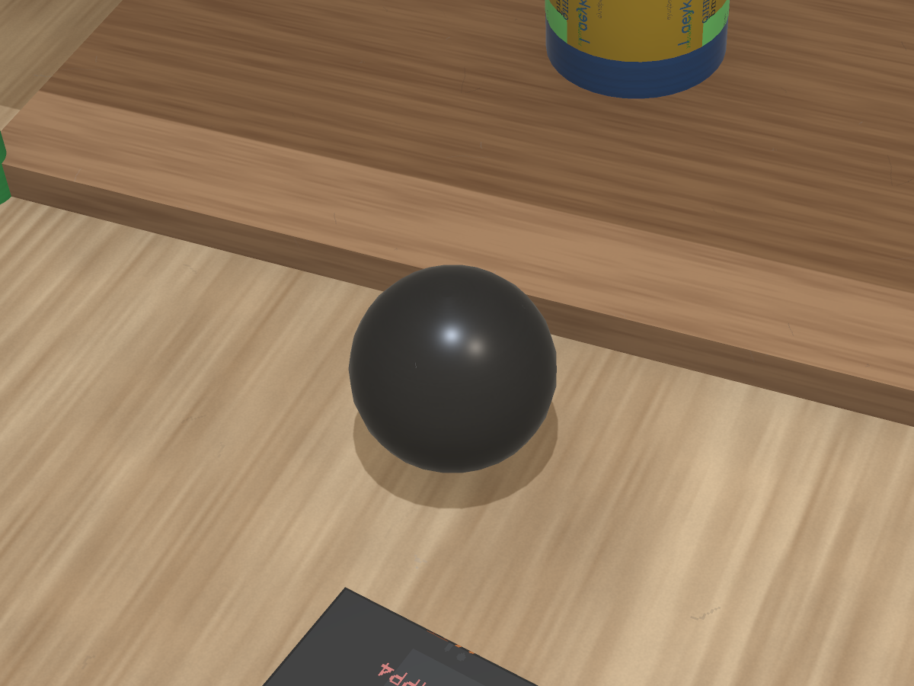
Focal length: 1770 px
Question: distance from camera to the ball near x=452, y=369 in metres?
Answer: 0.455

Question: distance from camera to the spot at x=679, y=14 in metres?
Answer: 0.566

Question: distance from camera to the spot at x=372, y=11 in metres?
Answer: 0.631

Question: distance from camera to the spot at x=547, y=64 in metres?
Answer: 0.603

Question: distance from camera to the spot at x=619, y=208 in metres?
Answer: 0.549

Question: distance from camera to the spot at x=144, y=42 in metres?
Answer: 0.624

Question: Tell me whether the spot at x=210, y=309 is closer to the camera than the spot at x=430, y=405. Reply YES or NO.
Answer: NO

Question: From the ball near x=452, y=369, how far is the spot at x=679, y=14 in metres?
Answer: 0.173

